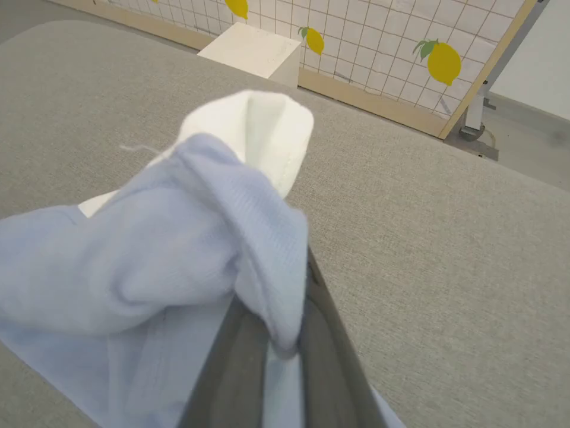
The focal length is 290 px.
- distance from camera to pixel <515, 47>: 28.4 inches
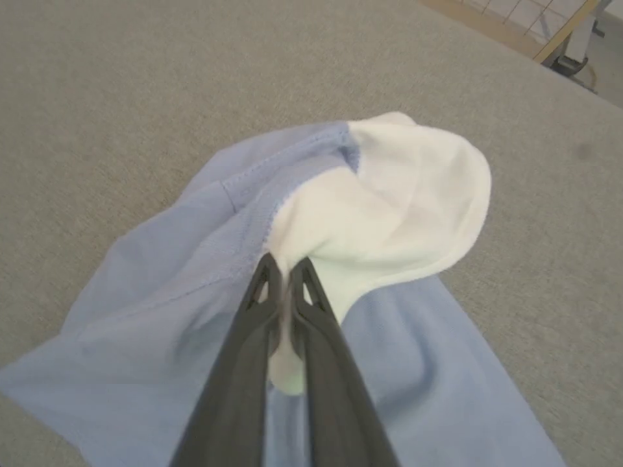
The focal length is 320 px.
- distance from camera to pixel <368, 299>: 7.3 inches
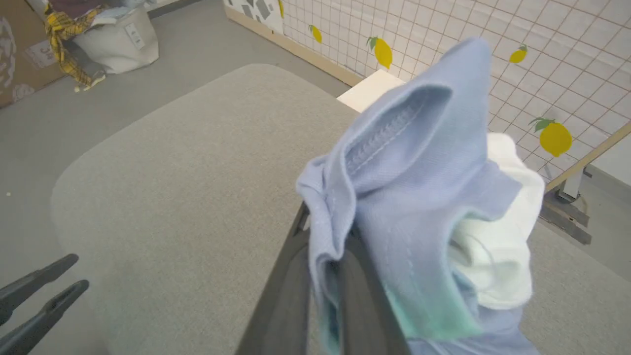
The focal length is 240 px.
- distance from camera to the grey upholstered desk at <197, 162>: 15.6 inches
